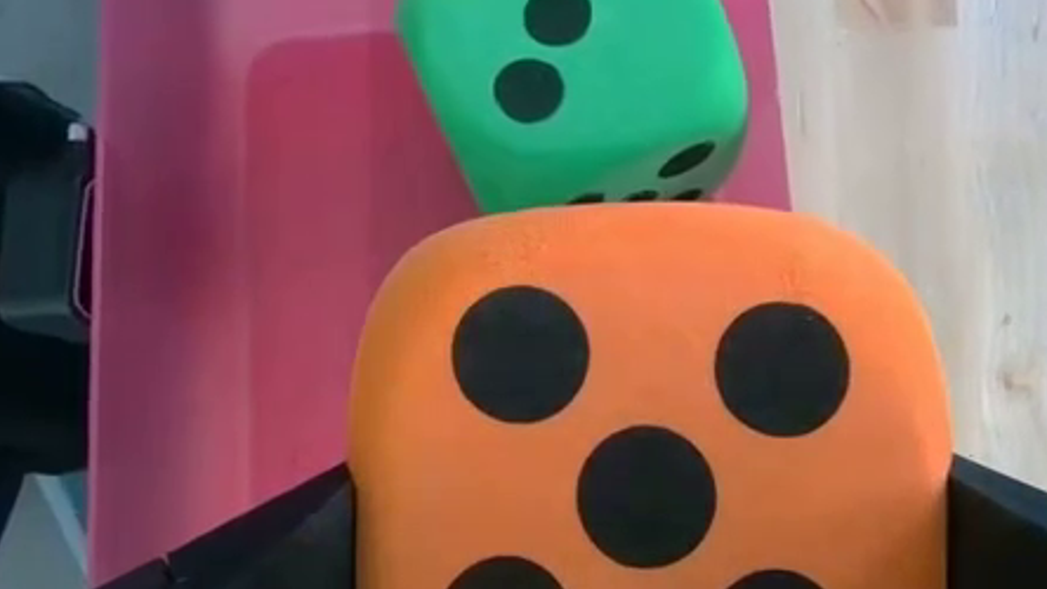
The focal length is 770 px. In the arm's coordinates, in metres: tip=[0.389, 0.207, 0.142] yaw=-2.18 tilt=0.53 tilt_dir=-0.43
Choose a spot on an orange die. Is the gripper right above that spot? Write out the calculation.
Orange die: pixel (647, 495)
Spot straight below the gripper: (662, 500)
Gap right in the image ≈ -0.001 m
Gap up in the image ≈ 0.000 m
Image right, in the arm's axes = (cos(yaw), sin(yaw)) = (cos(-2.18), sin(-2.18)) = (-0.572, -0.820)
Image up, in the arm's axes = (-sin(yaw), cos(yaw)) = (0.820, -0.572)
Move = gap right * image right + gap up * image up = -0.001 * (-0.572, -0.820) + 0.000 * (0.820, -0.572) = (0.001, 0.001) m
New position = tip + move = (0.389, 0.207) + (0.001, 0.001) = (0.390, 0.208) m
Length of the move = sqrt(0.001^2 + 0.001^2) = 0.001 m
Lined up (within 0.02 m)? 0.001 < 0.02, so yes
